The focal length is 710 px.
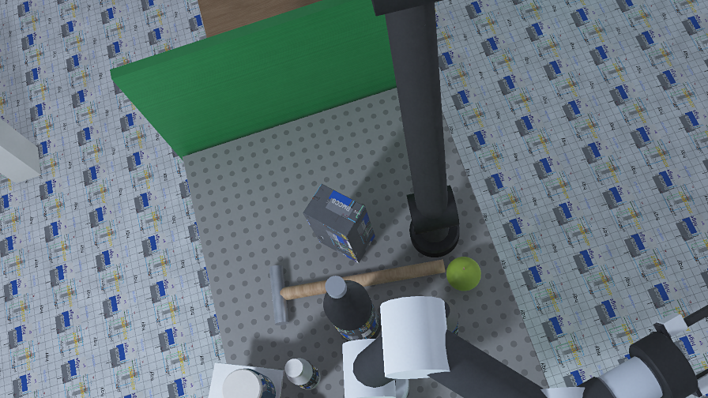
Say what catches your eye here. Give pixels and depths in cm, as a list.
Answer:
- hammer (318, 287): 132.1 cm
- box (340, 223): 120.8 cm
- bottle (351, 309): 109.7 cm

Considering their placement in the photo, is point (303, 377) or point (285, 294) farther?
point (285, 294)

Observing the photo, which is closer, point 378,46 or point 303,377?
point 303,377

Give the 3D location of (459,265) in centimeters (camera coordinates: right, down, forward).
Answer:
(18.9, 12.0, 126.8)

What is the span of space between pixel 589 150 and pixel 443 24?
2.188 feet

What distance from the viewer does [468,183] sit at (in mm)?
1382

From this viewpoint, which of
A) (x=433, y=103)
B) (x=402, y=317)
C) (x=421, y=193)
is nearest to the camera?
(x=402, y=317)

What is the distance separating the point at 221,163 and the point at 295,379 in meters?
0.506

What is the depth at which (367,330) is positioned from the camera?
1204mm

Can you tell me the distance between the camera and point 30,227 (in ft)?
7.805

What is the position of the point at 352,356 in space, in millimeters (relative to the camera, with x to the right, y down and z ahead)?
(-3, 239, 1072)

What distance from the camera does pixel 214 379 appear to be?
4.018 ft

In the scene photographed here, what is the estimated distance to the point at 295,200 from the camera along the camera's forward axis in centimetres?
141.8

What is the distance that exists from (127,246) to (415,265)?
1.310m

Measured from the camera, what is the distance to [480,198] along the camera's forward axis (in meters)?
2.205

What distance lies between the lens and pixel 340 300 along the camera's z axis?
3.466ft

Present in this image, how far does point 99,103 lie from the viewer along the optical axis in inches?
99.34

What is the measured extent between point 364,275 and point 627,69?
1427 millimetres
